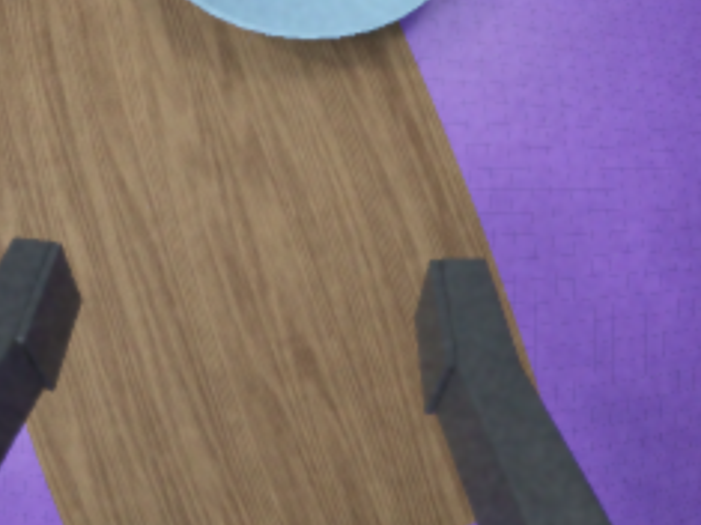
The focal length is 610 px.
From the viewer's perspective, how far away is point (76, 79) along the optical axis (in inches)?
10.43

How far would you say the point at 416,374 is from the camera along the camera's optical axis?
0.917ft

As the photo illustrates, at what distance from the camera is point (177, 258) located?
268 mm

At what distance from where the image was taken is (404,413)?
278 millimetres

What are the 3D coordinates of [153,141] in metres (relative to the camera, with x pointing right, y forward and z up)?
(-0.092, 0.269, 0.055)

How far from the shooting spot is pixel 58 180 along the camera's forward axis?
0.26 m

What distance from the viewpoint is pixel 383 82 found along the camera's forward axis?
0.29 meters

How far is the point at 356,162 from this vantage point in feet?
0.92

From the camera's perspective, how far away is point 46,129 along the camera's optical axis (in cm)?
26.2

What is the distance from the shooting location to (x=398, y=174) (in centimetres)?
28.4
